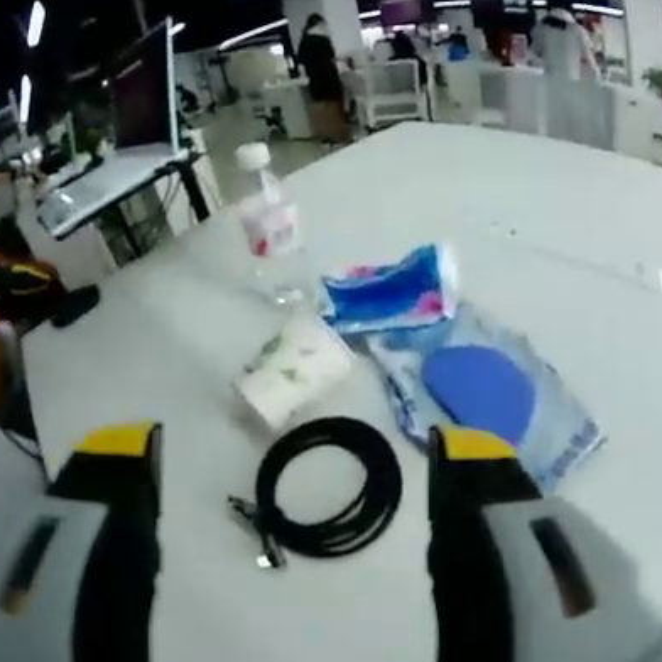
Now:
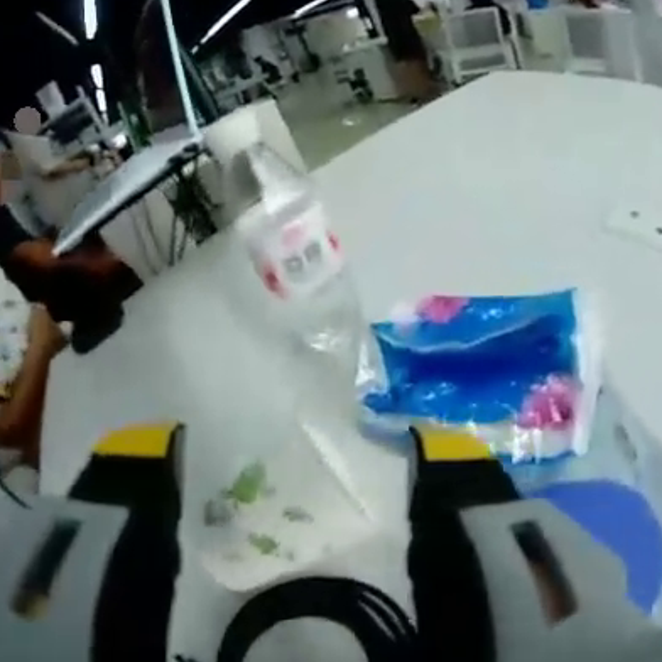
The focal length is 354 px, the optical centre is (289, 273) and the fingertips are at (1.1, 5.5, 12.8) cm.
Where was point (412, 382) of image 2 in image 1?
[350, 306]
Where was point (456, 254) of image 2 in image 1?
[368, 246]
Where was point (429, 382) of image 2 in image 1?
[360, 304]
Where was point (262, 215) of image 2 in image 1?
[262, 203]
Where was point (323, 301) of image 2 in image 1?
[291, 263]
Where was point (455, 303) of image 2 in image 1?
[369, 269]
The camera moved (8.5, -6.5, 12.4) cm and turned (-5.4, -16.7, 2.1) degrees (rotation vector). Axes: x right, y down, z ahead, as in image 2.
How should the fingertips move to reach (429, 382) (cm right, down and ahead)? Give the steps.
Same point in image 1: (360, 304)
Lens distortion: too large to triangulate
Depth ≈ 17.8 cm
Right of the camera ≈ 7.7 cm
Down from the camera ≈ 6.0 cm
From the fingertips = (right, down, depth) − fingertips = (7.7, 6.0, 17.8) − (1.1, 5.5, 12.8) = (6.6, 0.5, 5.0) cm
Between the fingers? no
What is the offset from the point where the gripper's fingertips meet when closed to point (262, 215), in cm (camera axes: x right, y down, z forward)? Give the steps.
Same point in image 1: (262, 203)
Lens distortion: small
With the camera's turn undone = (262, 203) rotated by (5.4, 16.7, -2.1) degrees = (364, 165)
Parallax in x = 364 − 262 = 102 px
Pixels from centre = 364 − 289 = 75 px
Depth = (focal length × move right − pixels from centre × move ahead) ÷ parallax = (354 × 8.5 − 75 × 12.4) ÷ 102 = (3009 − 930) ÷ 102 = 2079 ÷ 102 = 20.4 cm
Right of the camera = (x − centre x) × depth ÷ focal length = (262 − 289) × 20.4 ÷ 354 = -1.6 cm
Down from the camera = (y − centre y) × depth ÷ focal length = (215 − 273) × 20.4 ÷ 354 = -3.3 cm
From the fingertips = (right, down, depth) − fingertips = (-1.6, -3.3, 20.4) − (1.1, 5.5, 12.8) = (-2.7, -8.8, 7.6) cm
Between the fingers? no
